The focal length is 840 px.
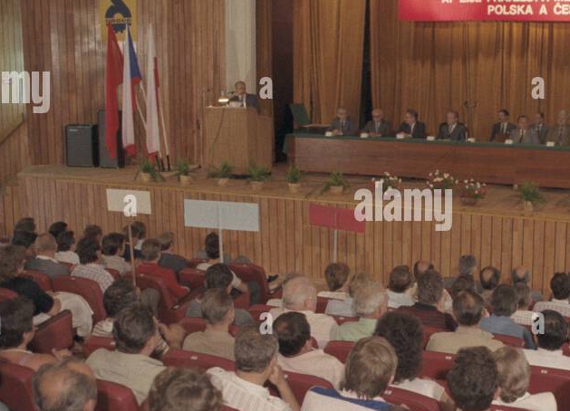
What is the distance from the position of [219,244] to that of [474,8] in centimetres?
631

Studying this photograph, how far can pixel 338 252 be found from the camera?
9.06m

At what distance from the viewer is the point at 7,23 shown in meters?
13.0

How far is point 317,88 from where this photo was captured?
46.5 feet

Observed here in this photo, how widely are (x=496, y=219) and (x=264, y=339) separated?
5271 millimetres

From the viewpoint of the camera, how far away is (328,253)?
911 centimetres

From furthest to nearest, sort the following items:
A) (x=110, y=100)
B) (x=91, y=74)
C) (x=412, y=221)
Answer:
(x=91, y=74)
(x=110, y=100)
(x=412, y=221)

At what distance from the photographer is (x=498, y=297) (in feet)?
16.3

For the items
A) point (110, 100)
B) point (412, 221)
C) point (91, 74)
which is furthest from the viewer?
point (91, 74)

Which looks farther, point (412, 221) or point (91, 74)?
point (91, 74)

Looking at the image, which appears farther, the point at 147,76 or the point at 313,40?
the point at 313,40

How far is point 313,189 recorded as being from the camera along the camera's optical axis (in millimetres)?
9674

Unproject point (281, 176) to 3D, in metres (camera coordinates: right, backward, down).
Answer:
(-0.03, -11.06, -0.38)

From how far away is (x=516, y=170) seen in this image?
959 centimetres

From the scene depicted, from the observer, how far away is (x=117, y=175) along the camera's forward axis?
11318 millimetres

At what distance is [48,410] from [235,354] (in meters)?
0.83

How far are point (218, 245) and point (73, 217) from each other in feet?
12.1

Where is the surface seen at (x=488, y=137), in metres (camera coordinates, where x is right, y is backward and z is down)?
(3.42, -13.79, -1.16)

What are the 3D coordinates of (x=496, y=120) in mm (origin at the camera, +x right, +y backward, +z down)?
(3468, -13518, -1402)

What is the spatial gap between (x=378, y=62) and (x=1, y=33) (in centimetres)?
579

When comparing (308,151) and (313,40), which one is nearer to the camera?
(308,151)

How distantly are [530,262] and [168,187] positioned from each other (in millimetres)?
4420

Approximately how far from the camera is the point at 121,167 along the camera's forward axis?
12.0 m
